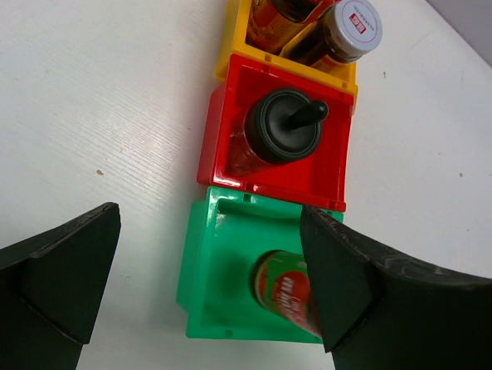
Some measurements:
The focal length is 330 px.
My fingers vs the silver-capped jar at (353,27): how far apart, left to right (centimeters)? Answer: Around 13.3 centimeters to the right.
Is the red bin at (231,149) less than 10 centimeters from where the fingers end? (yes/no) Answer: No
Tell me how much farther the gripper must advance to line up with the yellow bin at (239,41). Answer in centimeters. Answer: About 19.5 centimeters along the axis.
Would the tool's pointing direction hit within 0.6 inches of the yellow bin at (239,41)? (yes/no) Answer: No
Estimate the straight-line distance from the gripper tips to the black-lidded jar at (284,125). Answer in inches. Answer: Distance is 5.4 inches.
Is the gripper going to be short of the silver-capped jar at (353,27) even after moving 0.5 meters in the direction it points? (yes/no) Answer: No
